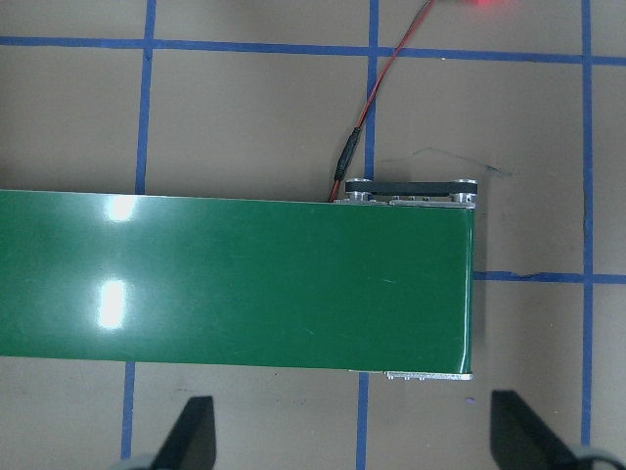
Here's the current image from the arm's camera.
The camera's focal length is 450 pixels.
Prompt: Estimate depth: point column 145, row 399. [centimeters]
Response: Approx. 46.8 centimeters

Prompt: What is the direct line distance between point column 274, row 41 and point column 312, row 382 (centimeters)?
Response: Approx. 36.3 centimeters

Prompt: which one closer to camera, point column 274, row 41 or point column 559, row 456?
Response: Point column 559, row 456

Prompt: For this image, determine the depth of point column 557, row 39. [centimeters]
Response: Approx. 49.0 centimeters

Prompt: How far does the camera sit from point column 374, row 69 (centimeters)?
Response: Approx. 48.5 centimeters

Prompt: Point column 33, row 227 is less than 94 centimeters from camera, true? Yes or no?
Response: Yes

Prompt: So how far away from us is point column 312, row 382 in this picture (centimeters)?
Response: Approx. 47.3 centimeters

